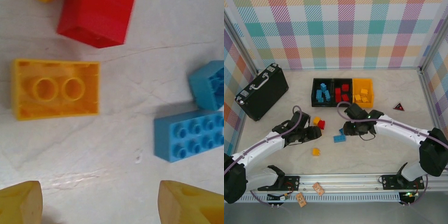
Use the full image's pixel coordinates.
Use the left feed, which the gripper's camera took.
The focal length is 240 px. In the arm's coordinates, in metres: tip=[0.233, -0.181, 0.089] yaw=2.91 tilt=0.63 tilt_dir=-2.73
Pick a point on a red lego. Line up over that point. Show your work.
Red lego: pixel (97, 2)
Spot straight below the gripper: (43, 148)
Offset right in the image ≈ 0.020 m
Offset up in the image ≈ 0.084 m
Image right, in the arm's axes = (cos(yaw), sin(yaw)) = (cos(2.91), sin(2.91)) = (-0.973, 0.230)
Image up, in the arm's axes = (-sin(yaw), cos(yaw)) = (-0.230, -0.973)
Move = offset right · image right + offset up · image up = 0.020 · (-0.973, 0.230) + 0.084 · (-0.230, -0.973) = (-0.039, -0.077) m
Target = tip + move = (0.233, -0.181) + (-0.039, -0.077) = (0.194, -0.258) m
Length of the move = √((-0.039)² + (-0.077)²) = 0.086 m
Already lined up (within 0.02 m)? 0.086 ≥ 0.02, so no
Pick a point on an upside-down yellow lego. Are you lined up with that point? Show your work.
Upside-down yellow lego: pixel (56, 89)
Spot straight below the gripper: (43, 148)
Offset right in the image ≈ 0.001 m
Offset up in the image ≈ 0.038 m
Image right, in the arm's axes = (cos(yaw), sin(yaw)) = (cos(2.91), sin(2.91)) = (-0.973, 0.230)
Image up, in the arm's axes = (-sin(yaw), cos(yaw)) = (-0.230, -0.973)
Move = offset right · image right + offset up · image up = 0.001 · (-0.973, 0.230) + 0.038 · (-0.230, -0.973) = (-0.010, -0.037) m
Target = tip + move = (0.233, -0.181) + (-0.010, -0.037) = (0.223, -0.218) m
Length of the move = √((-0.010)² + (-0.037)²) = 0.038 m
Lined up (within 0.02 m)? 0.038 ≥ 0.02, so no
